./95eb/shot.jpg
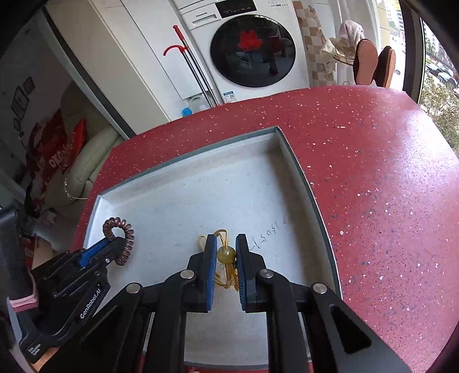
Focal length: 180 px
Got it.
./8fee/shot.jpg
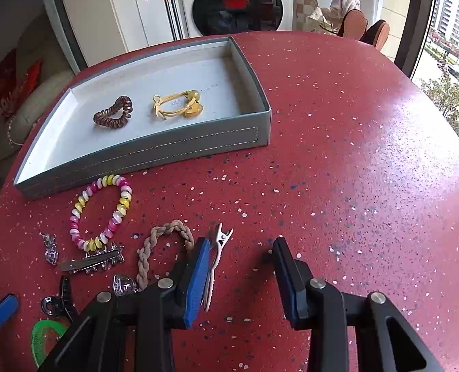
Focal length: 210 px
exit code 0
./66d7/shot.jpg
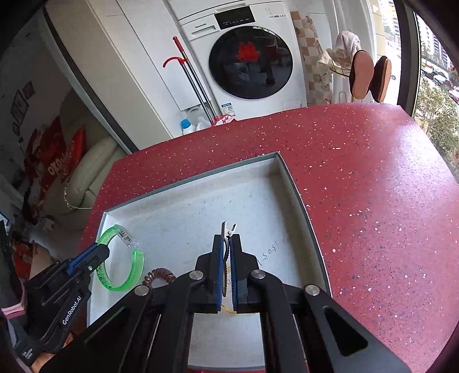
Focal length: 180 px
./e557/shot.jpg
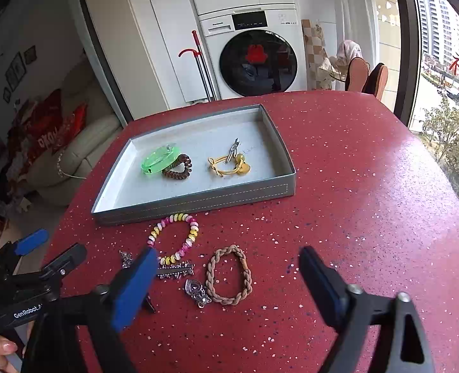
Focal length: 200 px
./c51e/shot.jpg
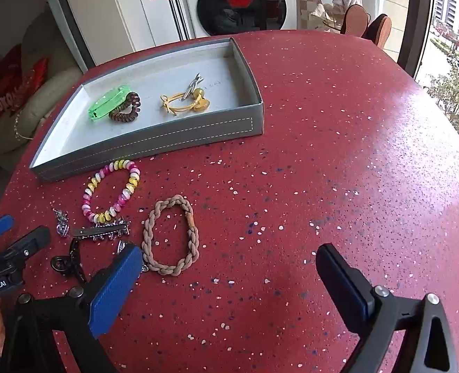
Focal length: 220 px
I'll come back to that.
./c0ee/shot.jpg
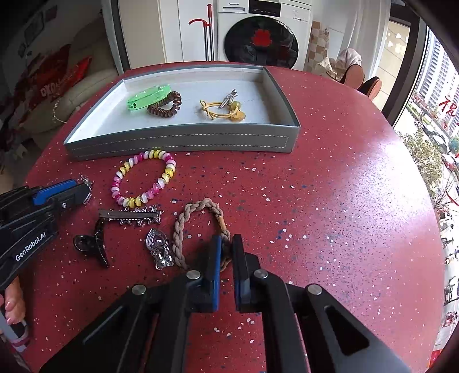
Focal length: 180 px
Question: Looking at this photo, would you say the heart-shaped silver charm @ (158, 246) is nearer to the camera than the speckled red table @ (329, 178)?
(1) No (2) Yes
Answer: (2) Yes

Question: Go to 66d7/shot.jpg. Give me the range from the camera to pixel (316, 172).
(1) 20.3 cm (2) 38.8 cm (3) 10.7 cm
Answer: (1) 20.3 cm

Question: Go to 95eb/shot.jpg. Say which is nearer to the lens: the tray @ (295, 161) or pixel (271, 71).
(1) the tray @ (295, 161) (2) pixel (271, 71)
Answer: (1) the tray @ (295, 161)

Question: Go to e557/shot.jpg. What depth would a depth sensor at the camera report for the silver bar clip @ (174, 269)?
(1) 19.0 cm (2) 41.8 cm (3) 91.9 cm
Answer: (1) 19.0 cm

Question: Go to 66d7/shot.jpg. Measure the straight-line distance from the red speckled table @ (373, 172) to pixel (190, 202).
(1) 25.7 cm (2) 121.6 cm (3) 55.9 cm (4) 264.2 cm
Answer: (1) 25.7 cm

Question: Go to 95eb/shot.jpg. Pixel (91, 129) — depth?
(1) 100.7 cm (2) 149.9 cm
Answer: (1) 100.7 cm

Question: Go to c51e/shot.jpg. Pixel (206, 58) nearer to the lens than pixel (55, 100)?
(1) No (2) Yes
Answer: (2) Yes

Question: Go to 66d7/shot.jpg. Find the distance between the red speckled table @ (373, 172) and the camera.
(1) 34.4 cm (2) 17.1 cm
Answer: (2) 17.1 cm

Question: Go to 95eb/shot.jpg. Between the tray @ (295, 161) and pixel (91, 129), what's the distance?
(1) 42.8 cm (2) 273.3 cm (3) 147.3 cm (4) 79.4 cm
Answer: (3) 147.3 cm

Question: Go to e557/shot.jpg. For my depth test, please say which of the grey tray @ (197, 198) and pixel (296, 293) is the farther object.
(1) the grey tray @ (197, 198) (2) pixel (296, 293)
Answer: (1) the grey tray @ (197, 198)

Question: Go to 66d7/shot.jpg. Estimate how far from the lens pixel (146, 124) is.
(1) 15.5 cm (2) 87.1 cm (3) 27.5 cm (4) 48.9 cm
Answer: (2) 87.1 cm

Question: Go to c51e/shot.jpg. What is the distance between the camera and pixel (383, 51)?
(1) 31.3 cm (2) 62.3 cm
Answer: (1) 31.3 cm

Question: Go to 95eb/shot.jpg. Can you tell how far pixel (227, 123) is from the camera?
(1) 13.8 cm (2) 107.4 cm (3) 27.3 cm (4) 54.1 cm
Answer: (3) 27.3 cm

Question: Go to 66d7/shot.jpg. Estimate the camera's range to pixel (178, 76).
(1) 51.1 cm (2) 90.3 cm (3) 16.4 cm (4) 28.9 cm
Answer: (2) 90.3 cm

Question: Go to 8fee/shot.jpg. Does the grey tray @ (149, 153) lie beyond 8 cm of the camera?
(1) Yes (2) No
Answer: (1) Yes

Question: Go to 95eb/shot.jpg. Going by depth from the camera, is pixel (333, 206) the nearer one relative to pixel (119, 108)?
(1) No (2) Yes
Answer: (2) Yes

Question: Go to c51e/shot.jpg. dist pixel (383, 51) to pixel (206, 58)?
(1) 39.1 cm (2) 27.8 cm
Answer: (1) 39.1 cm

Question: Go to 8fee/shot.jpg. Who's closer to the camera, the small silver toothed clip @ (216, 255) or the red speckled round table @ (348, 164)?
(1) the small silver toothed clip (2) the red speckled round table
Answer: (1) the small silver toothed clip

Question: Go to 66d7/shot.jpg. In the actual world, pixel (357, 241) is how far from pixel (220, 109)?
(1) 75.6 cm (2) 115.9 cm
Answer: (2) 115.9 cm

